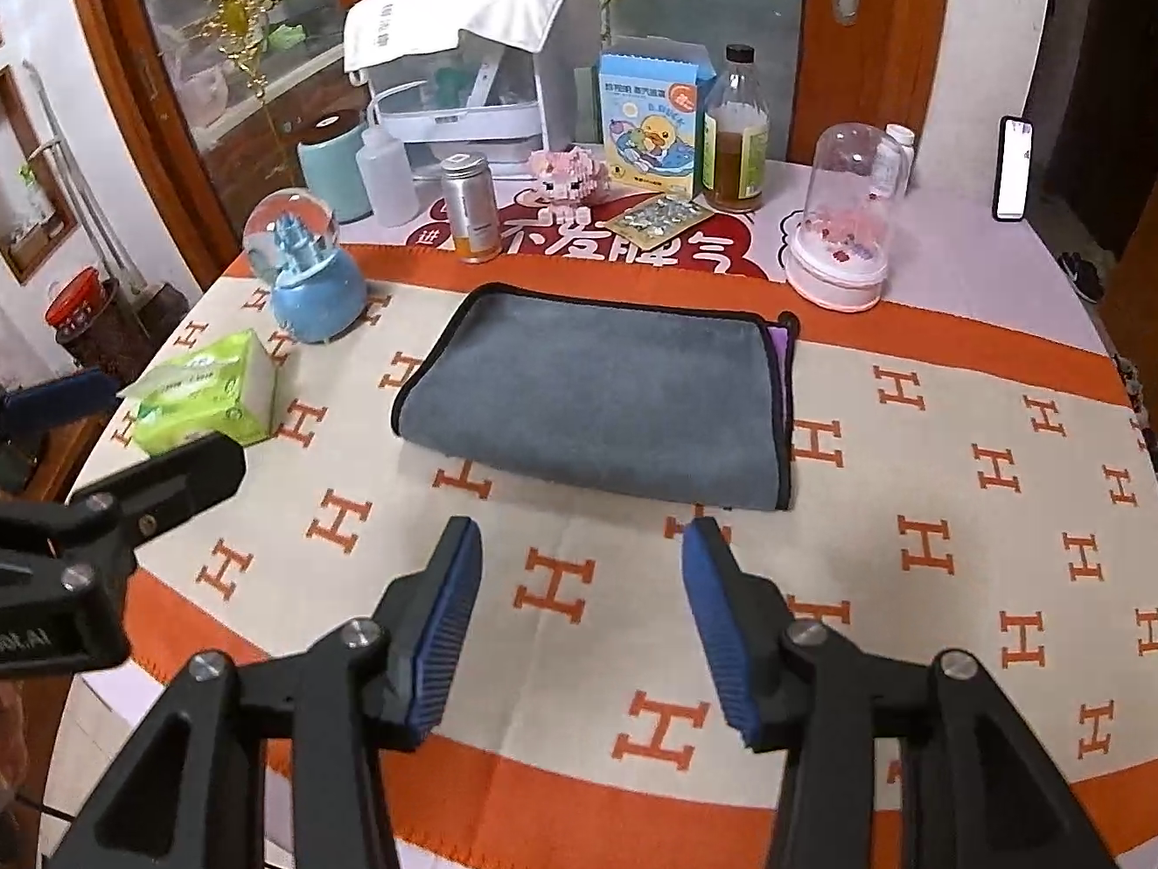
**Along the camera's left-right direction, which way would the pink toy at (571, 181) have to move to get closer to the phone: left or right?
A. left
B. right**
B.

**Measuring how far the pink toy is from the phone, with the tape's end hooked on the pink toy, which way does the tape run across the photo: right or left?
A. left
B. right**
B.

